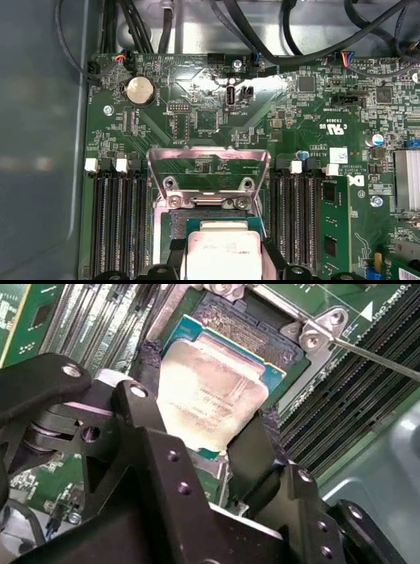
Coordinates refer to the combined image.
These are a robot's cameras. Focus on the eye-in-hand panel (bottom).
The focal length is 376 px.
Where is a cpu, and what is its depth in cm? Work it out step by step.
Pixel: (212, 393)
Endpoints: (160, 363), (250, 417)
Size in the image = sqrt((250 - 160)**2 + (417 - 363)**2) = 105 px
True size ~ 4.2 cm
Depth = focal length * true size / size in the image = 376 * 4.2 / 105 = 15.0 cm
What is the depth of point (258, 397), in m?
0.145
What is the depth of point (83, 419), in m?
0.102
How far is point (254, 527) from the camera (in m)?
0.090
